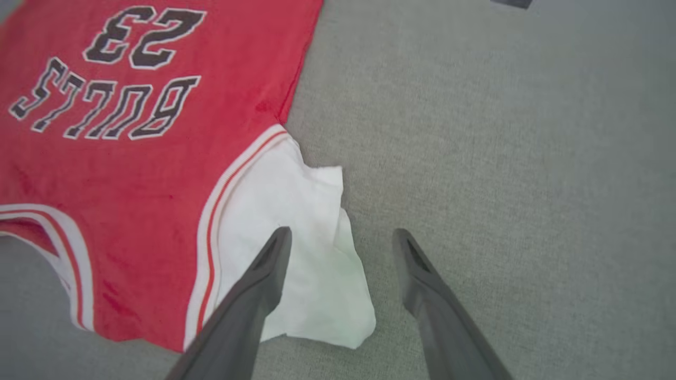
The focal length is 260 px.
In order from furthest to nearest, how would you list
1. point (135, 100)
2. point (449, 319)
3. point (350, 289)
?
1. point (135, 100)
2. point (350, 289)
3. point (449, 319)

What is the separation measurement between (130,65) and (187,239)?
0.174 metres

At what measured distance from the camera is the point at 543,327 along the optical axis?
161 mm

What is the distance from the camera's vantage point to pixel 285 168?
173 millimetres

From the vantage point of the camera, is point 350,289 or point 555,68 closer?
point 350,289

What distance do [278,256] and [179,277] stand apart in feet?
0.373

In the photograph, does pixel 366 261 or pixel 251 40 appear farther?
pixel 251 40

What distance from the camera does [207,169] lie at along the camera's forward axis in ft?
0.609

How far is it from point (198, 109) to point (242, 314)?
0.186 meters

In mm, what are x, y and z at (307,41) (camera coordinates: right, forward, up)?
(-26, 226, 130)

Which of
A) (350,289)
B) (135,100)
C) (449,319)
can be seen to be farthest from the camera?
(135,100)

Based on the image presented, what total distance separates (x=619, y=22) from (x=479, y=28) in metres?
0.197

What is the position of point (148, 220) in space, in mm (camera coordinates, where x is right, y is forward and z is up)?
(-129, 175, -22)

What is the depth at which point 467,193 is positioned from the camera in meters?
0.185

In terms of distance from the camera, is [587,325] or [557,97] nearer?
[587,325]

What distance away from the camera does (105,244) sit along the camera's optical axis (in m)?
0.172

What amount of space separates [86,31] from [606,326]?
0.498 metres

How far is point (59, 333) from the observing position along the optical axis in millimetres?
166

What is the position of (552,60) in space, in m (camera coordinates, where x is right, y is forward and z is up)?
(0.204, 0.237, 0.122)

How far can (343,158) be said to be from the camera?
0.625 feet

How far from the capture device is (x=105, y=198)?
183 millimetres

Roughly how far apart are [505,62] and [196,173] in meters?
0.277

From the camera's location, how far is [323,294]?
0.509 feet
